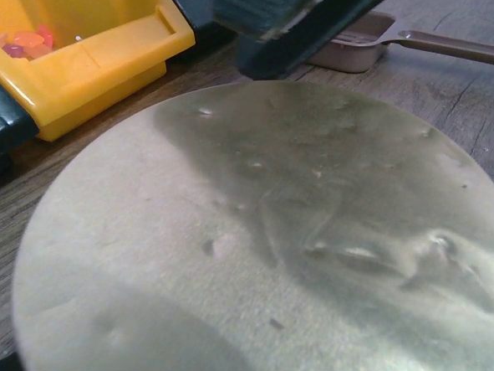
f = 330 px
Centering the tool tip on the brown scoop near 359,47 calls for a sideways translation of 6.2 centimeters to the right.
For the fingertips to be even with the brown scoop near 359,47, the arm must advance 17.7 centimeters.
